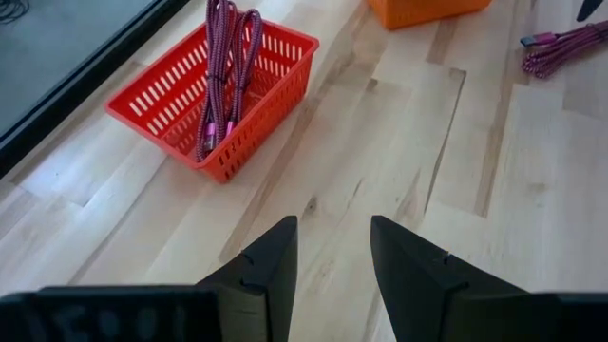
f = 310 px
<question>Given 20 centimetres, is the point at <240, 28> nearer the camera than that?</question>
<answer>no</answer>
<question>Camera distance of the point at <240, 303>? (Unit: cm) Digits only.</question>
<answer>4.7</answer>
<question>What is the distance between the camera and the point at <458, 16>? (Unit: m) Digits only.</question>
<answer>0.354</answer>
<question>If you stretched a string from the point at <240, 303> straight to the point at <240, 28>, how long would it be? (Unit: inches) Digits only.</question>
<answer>11.0</answer>
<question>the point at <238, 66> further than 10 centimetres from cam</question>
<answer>yes</answer>
